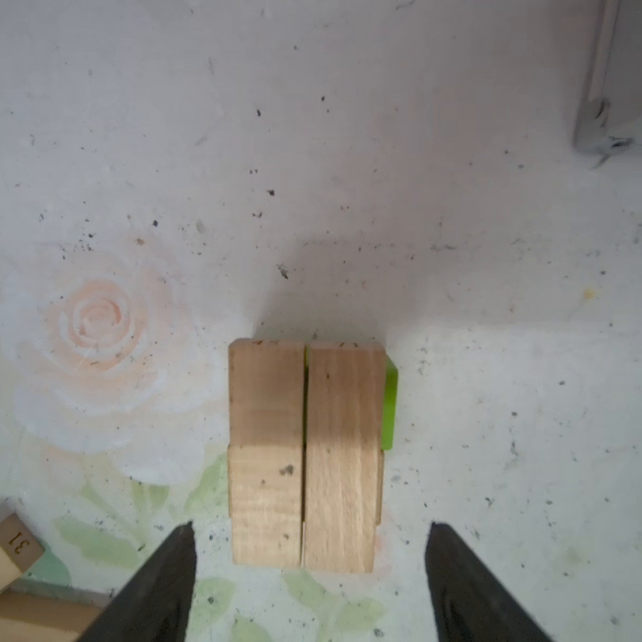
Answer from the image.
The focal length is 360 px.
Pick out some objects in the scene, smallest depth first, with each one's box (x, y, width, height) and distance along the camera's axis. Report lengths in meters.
1. wooden block: [303, 343, 83, 230]; 0.117 m
2. wooden block: [228, 339, 77, 228]; 0.118 m

